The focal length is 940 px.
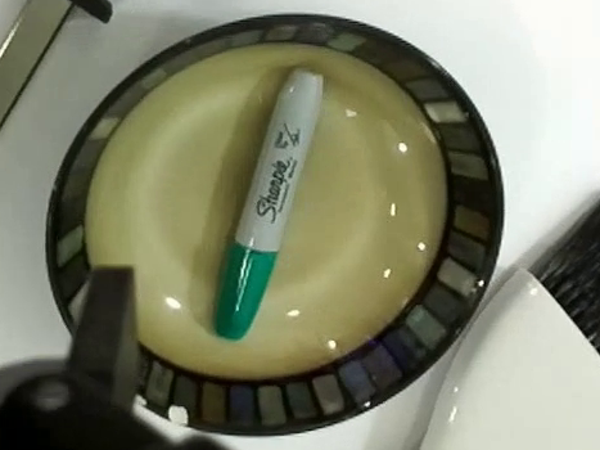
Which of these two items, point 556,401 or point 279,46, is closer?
point 279,46

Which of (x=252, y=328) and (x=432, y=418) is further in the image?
(x=432, y=418)

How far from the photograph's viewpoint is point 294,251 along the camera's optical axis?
45.8 centimetres

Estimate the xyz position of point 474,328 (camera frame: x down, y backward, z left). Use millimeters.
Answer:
(54, -512, -91)

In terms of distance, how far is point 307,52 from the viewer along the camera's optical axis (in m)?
0.400

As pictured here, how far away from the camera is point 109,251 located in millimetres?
418

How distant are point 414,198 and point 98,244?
149 mm

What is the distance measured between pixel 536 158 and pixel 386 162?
0.086 meters

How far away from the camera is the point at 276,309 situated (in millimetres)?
462

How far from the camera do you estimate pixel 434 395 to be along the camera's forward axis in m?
0.529

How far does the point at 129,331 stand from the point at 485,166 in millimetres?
294

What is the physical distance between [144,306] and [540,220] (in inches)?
8.24

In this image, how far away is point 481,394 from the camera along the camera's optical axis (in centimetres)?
51.2

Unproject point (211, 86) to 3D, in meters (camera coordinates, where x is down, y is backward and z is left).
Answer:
(-0.060, -0.406, 0.039)

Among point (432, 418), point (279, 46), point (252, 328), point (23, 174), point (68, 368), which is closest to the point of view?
point (68, 368)

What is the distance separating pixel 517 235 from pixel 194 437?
1.374 ft

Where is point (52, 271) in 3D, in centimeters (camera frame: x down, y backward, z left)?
(1.9, -38.0, 10.2)

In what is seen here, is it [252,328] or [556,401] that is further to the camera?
[556,401]

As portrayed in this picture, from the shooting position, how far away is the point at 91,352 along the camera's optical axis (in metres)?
0.126

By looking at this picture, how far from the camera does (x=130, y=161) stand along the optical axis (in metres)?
0.408

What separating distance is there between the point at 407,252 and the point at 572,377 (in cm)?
13.2

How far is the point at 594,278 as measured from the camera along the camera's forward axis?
1.668ft

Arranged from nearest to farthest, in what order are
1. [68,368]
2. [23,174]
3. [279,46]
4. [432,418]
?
[68,368], [279,46], [23,174], [432,418]
